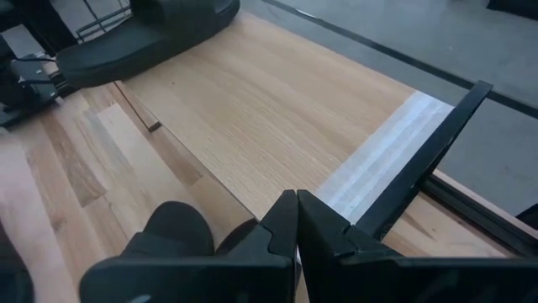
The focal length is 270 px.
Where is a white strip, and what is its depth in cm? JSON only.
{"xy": [354, 186], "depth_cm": 21.1}
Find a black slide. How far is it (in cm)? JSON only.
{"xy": [171, 24], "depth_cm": 31.9}
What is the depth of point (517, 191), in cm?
122.5
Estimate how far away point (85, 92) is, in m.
0.567
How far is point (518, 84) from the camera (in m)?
1.601
